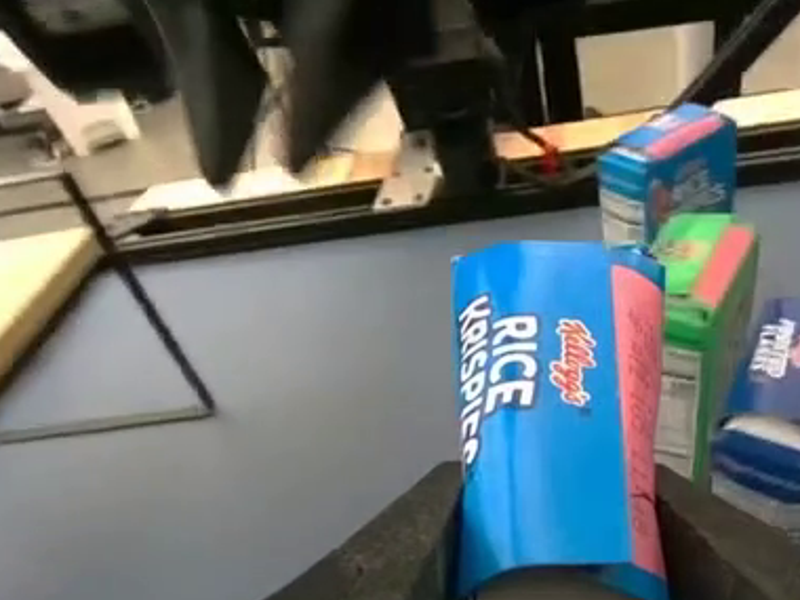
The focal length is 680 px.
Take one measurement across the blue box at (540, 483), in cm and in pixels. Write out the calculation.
Actual size ≈ 2.6 cm
Opposite edges: (464, 483), (653, 483)
Size in pixels = 653 - 464 = 189 px
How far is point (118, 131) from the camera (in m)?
3.456
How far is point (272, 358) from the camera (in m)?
0.496
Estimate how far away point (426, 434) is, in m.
0.410
